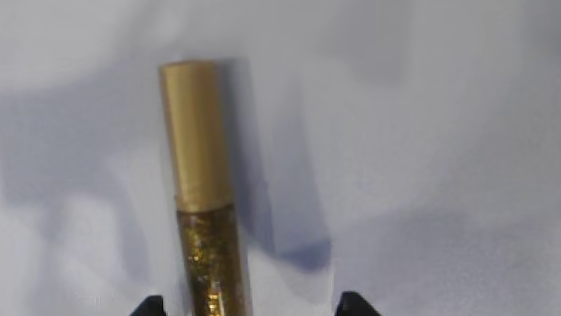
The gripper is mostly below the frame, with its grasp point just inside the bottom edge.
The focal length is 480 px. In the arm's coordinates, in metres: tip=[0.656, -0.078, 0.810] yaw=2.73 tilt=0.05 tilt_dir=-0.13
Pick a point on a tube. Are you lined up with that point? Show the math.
Tube: pixel (210, 285)
Where the gripper would land: (248, 307)
Gap right in the picture ≈ -0.008 m
Gap up in the picture ≈ 0.009 m
Picture right, in the arm's axes = (cos(yaw), sin(yaw)) = (cos(2.73), sin(2.73)) = (-0.916, 0.400)
Picture up, in the arm's axes = (-sin(yaw), cos(yaw)) = (-0.400, -0.916)
Move = gap right · picture right + gap up · picture up = -0.008 · (-0.916, 0.400) + 0.009 · (-0.400, -0.916) = (0.004, -0.011) m
Goal = tip + move = (0.656, -0.078) + (0.004, -0.011) = (0.660, -0.089) m
Length of the move = √(0.004² + (-0.011)²) = 0.012 m
Lined up (within 0.02 m)? 0.012 < 0.02, so yes
